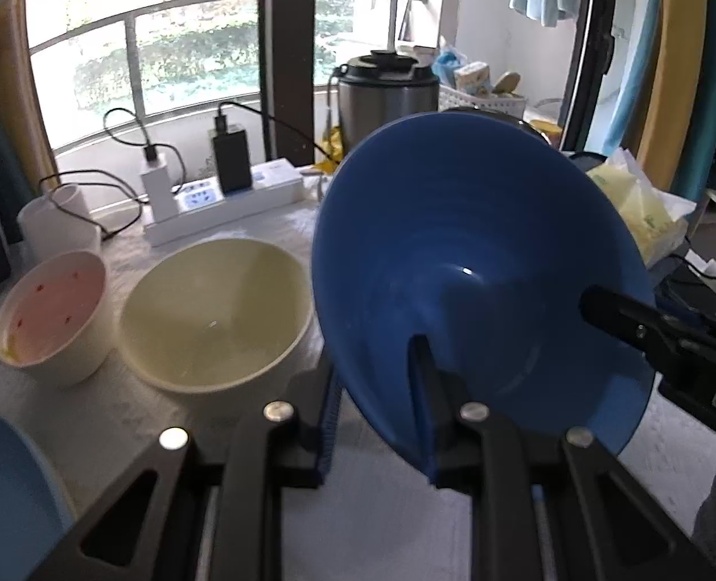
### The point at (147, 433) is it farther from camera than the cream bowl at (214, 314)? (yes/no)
no

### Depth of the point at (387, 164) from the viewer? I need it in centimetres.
The point at (387, 164) lies at roughly 13.9 centimetres from the camera.

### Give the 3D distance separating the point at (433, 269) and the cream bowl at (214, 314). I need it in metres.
The vector from the point at (433, 269) to the cream bowl at (214, 314) has a length of 0.150 metres.

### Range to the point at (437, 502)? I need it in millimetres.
The camera sees the point at (437, 502) at a depth of 163 millimetres.

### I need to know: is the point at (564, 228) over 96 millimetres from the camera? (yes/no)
yes

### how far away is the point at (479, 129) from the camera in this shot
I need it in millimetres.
Relative to the camera, the point at (479, 129) sits at a depth of 150 millimetres.

